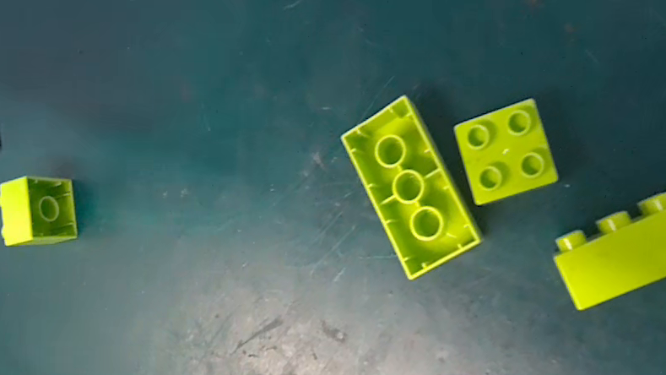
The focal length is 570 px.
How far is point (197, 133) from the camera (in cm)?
29.7
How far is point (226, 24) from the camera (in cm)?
29.4
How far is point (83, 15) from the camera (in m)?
0.33
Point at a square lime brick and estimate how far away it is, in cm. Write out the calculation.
Location: (504, 149)
Edges: (492, 112), (517, 192)
Span in pixels = sqrt((517 - 492)^2 + (192 - 112)^2) = 84 px
Physical span: about 3.2 cm
Depth = focal length * physical span / span in pixels = 570 * 3.2 / 84 = 21.7 cm
